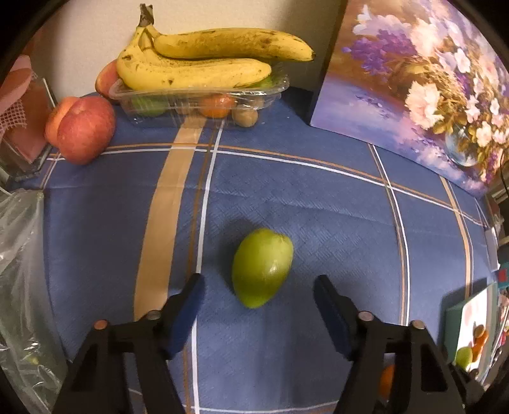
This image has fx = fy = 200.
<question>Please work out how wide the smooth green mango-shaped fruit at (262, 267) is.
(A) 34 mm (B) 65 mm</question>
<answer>(A)</answer>
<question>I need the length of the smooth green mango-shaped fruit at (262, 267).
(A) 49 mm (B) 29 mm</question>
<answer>(A)</answer>
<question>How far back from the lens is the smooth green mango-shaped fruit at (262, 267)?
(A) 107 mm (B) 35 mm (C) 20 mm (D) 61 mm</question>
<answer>(A)</answer>
